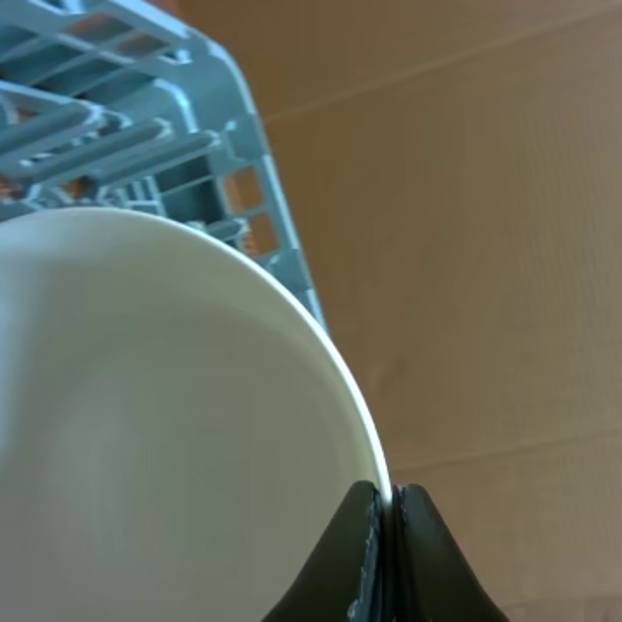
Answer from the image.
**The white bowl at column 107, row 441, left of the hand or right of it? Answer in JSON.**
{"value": "left"}

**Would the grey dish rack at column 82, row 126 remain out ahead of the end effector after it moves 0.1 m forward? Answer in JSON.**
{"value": true}

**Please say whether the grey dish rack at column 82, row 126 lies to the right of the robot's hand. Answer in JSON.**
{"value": false}

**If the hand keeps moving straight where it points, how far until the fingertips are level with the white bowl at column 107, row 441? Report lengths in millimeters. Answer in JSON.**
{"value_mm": 37}

